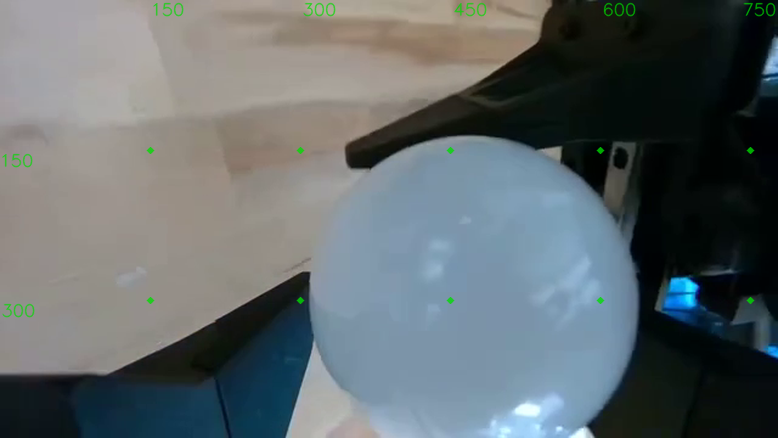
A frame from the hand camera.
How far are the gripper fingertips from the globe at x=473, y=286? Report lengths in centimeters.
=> It's 4.8 cm.
